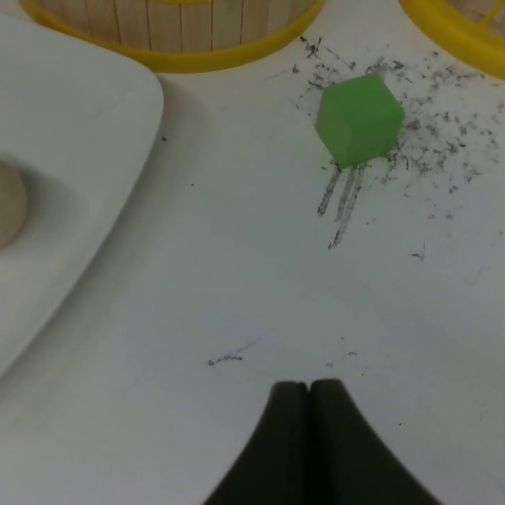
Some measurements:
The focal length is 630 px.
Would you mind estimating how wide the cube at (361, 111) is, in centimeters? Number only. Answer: 4.9
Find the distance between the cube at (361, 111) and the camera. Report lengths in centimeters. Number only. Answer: 34.2
